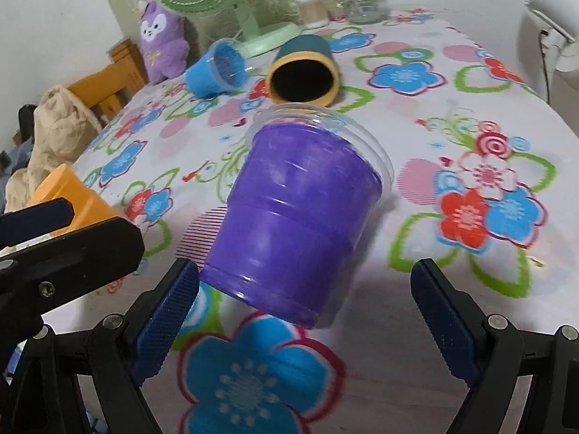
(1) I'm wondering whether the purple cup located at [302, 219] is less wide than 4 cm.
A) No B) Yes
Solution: A) No
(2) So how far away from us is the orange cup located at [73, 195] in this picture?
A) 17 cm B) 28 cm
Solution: A) 17 cm
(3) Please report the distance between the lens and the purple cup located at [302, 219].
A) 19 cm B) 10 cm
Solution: B) 10 cm
